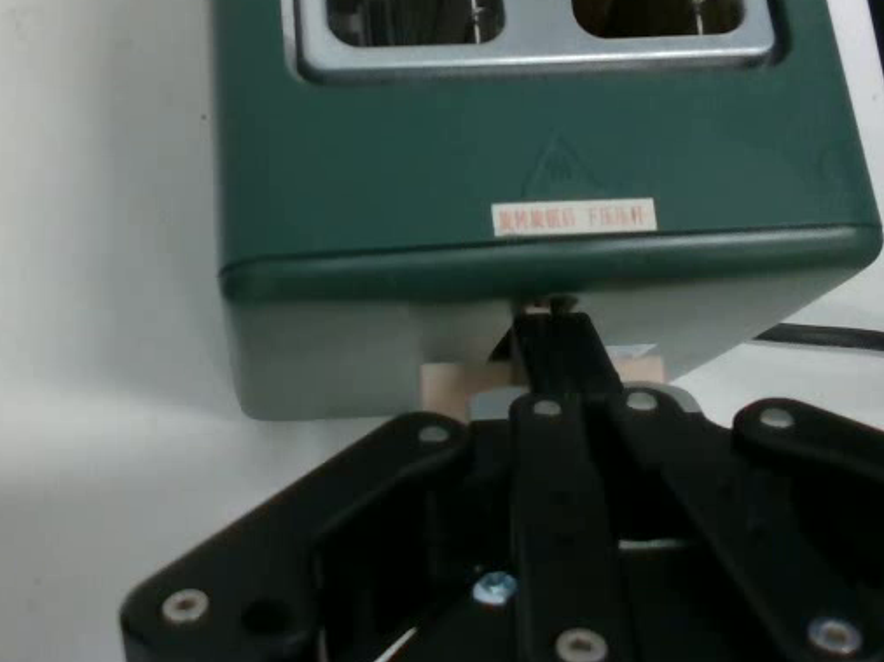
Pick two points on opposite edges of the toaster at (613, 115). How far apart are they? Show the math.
True span ≈ 12.0 cm
Opposite edges: (216, 128), (852, 108)
Apparent span = √((852 - 216)² + (128 - 108)²) = 636 px
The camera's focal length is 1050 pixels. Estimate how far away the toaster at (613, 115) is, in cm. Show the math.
Distance = focal length × true span / apparent span = 1050 × 12.0 / 636 = 19.8 cm
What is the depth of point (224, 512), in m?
0.316
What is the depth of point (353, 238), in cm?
18.5
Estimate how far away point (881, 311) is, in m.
0.356
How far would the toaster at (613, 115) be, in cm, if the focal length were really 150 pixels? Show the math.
Distance = focal length × true span / apparent span = 150 × 12.0 / 636 = 2.8 cm
